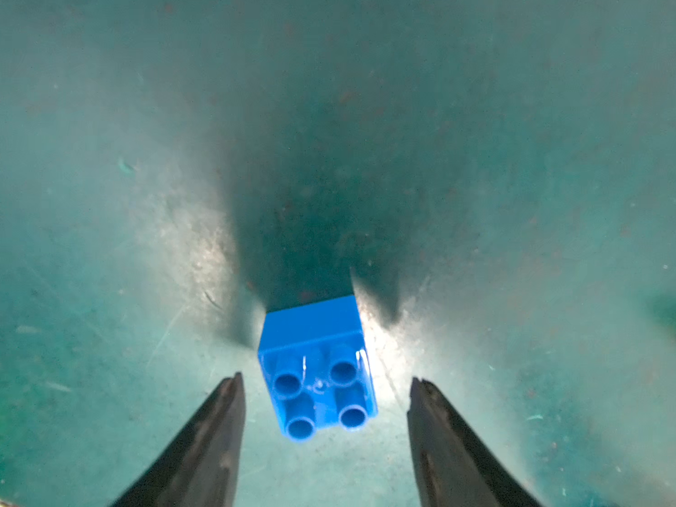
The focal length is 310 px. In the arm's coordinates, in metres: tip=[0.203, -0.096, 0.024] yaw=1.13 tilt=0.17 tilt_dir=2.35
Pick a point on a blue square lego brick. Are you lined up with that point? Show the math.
Blue square lego brick: pixel (312, 344)
Where the gripper would land: (327, 398)
Gap right in the picture ≈ -0.005 m
Gap up in the picture ≈ 0.020 m
Picture right, in the arm's axes = (cos(yaw), sin(yaw)) = (cos(1.13), sin(1.13)) = (0.427, 0.904)
Picture up, in the arm's axes = (-sin(yaw), cos(yaw)) = (-0.904, 0.427)
Move = gap right * picture right + gap up * picture up = -0.005 * (0.427, 0.904) + 0.020 * (-0.904, 0.427) = (-0.020, 0.004) m
Goal = tip + move = (0.203, -0.096) + (-0.020, 0.004) = (0.183, -0.092) m
Distance to move = sqrt((-0.020)^2 + 0.004^2) = 0.02040 m
Lined up (within 0.02 m)? 0.02040 >= 0.02, so no
